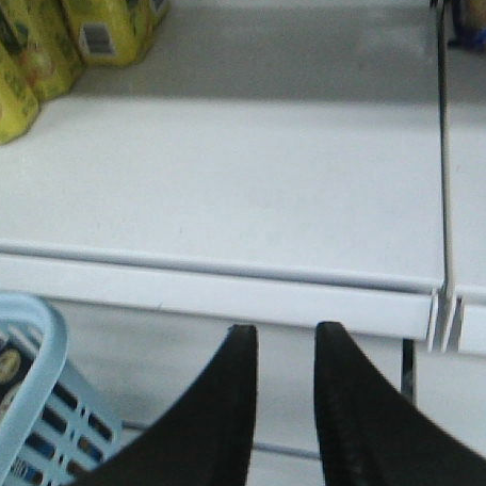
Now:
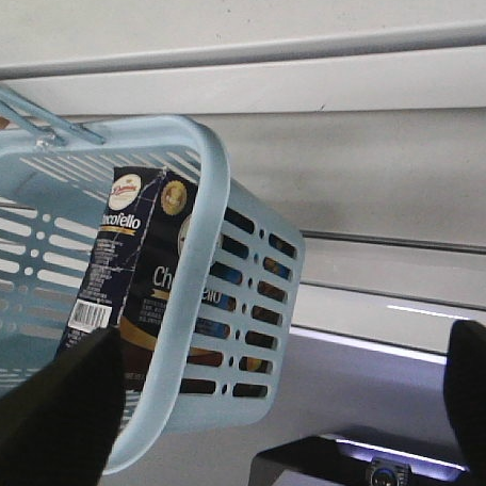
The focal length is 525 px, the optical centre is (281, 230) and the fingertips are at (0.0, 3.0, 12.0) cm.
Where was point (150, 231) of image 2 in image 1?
out of view
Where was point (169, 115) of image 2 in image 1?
[24, 295]
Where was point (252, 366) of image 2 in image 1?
out of view
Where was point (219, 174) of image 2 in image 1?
[56, 351]
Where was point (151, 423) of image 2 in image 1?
out of view
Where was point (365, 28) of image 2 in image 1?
[201, 255]
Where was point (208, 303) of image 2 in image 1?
[15, 475]
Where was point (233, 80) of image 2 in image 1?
[88, 275]
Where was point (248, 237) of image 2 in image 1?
[70, 414]
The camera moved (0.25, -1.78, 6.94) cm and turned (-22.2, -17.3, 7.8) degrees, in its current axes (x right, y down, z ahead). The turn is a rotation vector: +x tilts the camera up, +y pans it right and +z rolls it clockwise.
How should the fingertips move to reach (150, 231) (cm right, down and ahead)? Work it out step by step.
In image 1: out of view, so can't triangulate
Depth by eye ≈ 27.7 cm
Right of the camera = (x - centre x) × depth / focal length = (150 - 281) × 27.7 / 525 = -6.9 cm
Down from the camera = (y - centre y) × depth / focal length = (231 - 230) × 27.7 / 525 = 0.1 cm
Offset = (right, down, depth) - fingertips = (-6.9, 0.1, 27.7) - (0.0, 3.0, 12.0) = (-6.9, -2.9, 15.7) cm
Between the fingers? no
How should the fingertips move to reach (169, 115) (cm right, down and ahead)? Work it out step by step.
In image 1: (24, 295)
Lens distortion: small
Without the rotation = (24, 295) rotated by (22.2, 17.3, -7.8) degrees = (195, 112)
Shift in x = 195 - 169 = 26 px
Pixels from centre = 195 - 281 = -86 px
Depth = (focal length × move right - pixels from centre × move ahead) / shift = (525 × 0.25 - (-86) × 6.94) / 26 = (131.25 - (-596.84)) / 26 = 728.09 / 26 = 28.0 cm
Right of the camera = (x - centre x) × depth / focal length = (169 - 281) × 28.0 / 525 = -6.0 cm
Down from the camera = (y - centre y) × depth / focal length = (115 - 230) × 28.0 / 525 = -6.1 cm
Offset = (right, down, depth) - fingertips = (-6.0, -6.1, 28.0) - (0.0, 3.0, 12.0) = (-6.0, -9.1, 16.0) cm
Between the fingers? no
